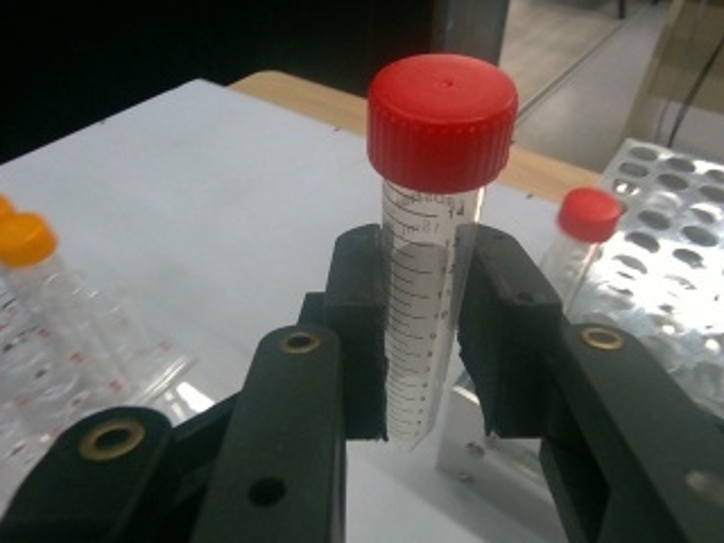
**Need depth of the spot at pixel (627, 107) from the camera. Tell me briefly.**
Looks like 206.5 cm.

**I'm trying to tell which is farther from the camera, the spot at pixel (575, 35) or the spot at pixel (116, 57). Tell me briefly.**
The spot at pixel (575, 35) is further.

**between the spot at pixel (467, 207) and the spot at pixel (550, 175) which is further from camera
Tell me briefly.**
The spot at pixel (550, 175), I'd say.

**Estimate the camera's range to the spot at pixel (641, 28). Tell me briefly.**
About 281.4 cm from the camera.

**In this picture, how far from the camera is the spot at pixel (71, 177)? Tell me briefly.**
The spot at pixel (71, 177) sits about 42.9 cm away.

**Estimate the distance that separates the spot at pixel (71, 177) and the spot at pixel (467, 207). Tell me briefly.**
Somewhere around 44.9 cm.

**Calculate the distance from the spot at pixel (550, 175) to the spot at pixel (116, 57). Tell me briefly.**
Approximately 87.9 cm.

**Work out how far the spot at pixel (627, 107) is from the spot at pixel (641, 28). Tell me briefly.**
Around 116.2 cm, point to point.

